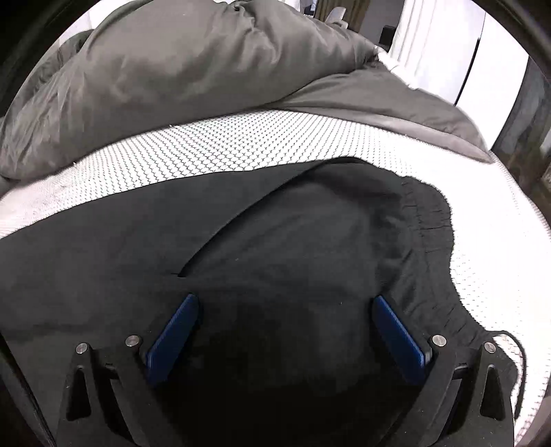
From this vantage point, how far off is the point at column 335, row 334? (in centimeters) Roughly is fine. approximately 10 centimeters
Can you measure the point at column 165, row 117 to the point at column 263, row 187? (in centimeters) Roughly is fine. approximately 28 centimeters
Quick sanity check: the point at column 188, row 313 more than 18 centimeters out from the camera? no
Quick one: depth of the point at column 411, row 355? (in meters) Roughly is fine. approximately 0.06 meters
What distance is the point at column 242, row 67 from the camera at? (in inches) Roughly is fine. approximately 10 inches
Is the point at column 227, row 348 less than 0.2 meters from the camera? yes
